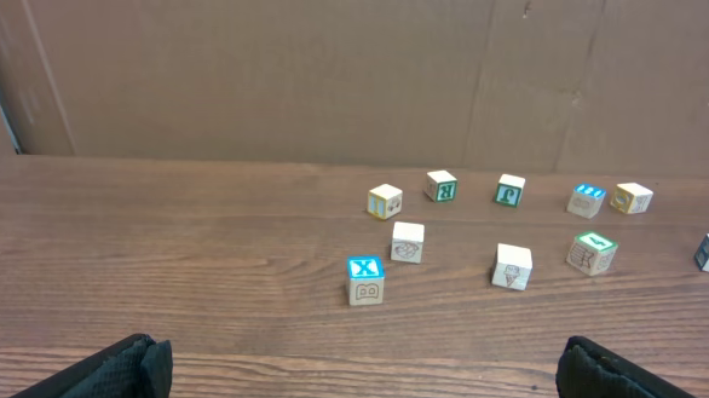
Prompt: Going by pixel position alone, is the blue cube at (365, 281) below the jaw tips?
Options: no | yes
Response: no

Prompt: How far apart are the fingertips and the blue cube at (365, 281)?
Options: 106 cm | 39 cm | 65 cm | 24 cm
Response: 24 cm

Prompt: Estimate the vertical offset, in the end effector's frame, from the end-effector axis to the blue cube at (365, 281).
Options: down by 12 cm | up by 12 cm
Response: down by 12 cm

